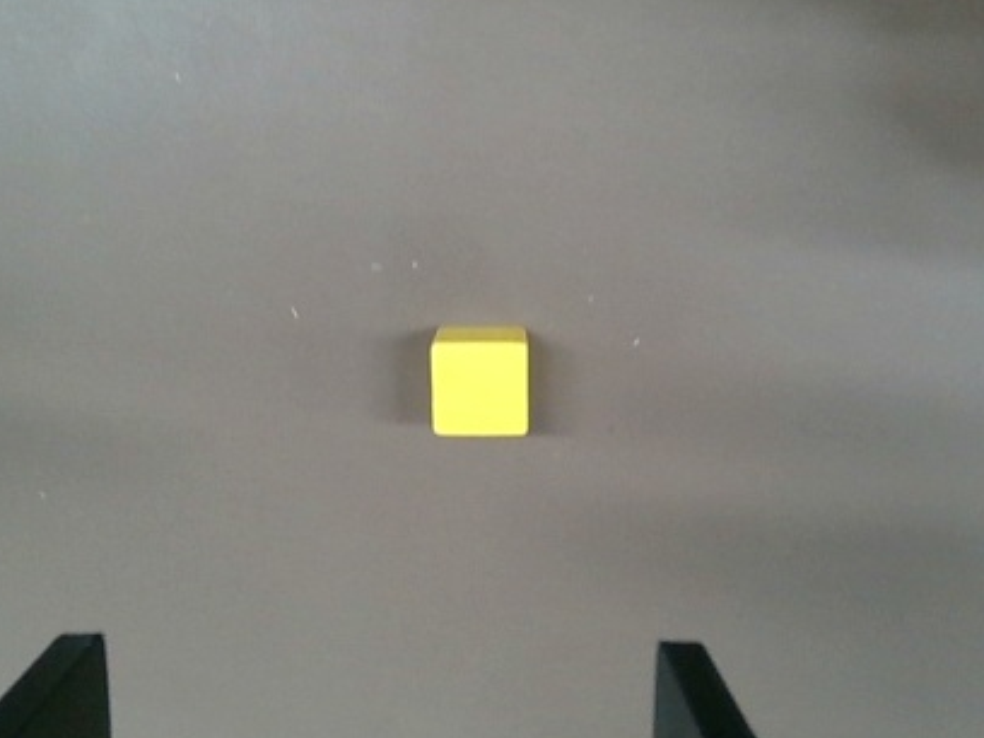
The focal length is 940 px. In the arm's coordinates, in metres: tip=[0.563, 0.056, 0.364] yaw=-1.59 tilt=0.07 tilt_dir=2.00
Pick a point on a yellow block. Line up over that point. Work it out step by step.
Yellow block: pixel (481, 399)
Spot straight below the gripper: (467, 347)
Gap right in the image ≈ 0.008 m
Gap up in the image ≈ -0.027 m
Image right, in the arm's axes = (cos(yaw), sin(yaw)) = (cos(-1.59), sin(-1.59)) = (-0.019, -1.000)
Image up, in the arm's axes = (-sin(yaw), cos(yaw)) = (1.000, -0.019)
Move = gap right × image right + gap up × image up = 0.008 × (-0.019, -1.000) + (-0.027) × (1.000, -0.019) = (-0.027, -0.007) m
Target = tip + move = (0.563, 0.056) + (-0.027, -0.007) = (0.536, 0.049) m
Distance to move = √((-0.027)² + (-0.007)²) = 0.028 m
Lined up before the move (within 0.02 m)? 0.028 ≥ 0.02, so no
